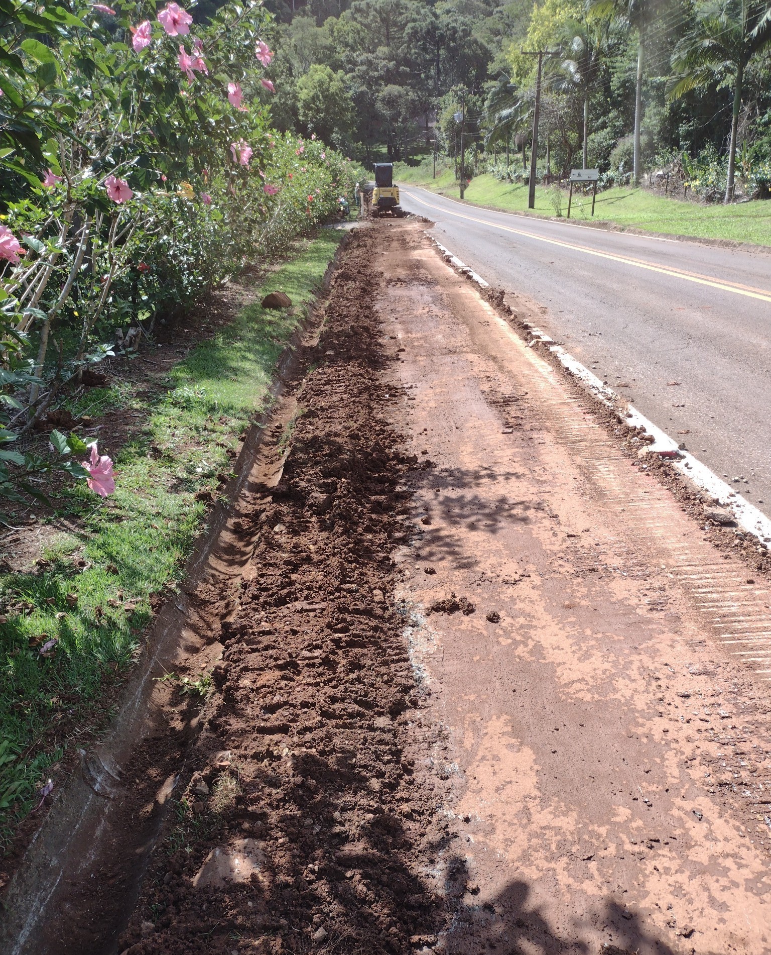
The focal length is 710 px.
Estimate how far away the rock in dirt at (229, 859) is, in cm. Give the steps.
Opposite edges: (193, 878), (264, 860)
Physical size ~ 25.7 cm
Size in the image = sqrt((264 - 193)**2 + (878 - 860)**2) = 73 px
Depth = focal length * physical size / size in the image = 710 * 25.7 / 73 = 250.0 cm
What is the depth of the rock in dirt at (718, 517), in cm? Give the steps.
Opposite edges: (703, 511), (736, 522)
Physical size ~ 21.6 cm
Size in the image = sqrt((736 - 703)**2 + (522 - 511)**2) = 35 px
Depth = focal length * physical size / size in the image = 710 * 21.6 / 35 = 438.2 cm
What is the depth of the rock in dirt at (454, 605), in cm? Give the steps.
Opposite edges: (427, 609), (475, 610)
Physical size ~ 25.6 cm
Size in the image = sqrt((475 - 427)**2 + (610 - 609)**2) = 48 px
Depth = focal length * physical size / size in the image = 710 * 25.6 / 48 = 378.7 cm
